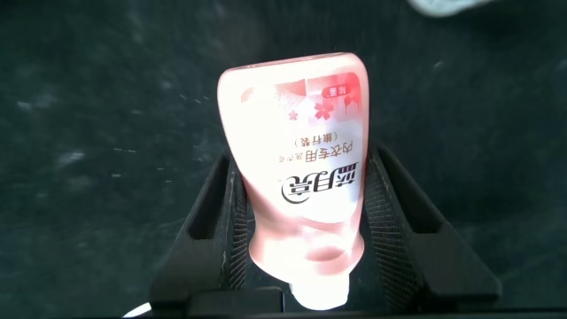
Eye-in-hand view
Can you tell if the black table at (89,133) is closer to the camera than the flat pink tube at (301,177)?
no
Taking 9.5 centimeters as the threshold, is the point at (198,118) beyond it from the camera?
yes
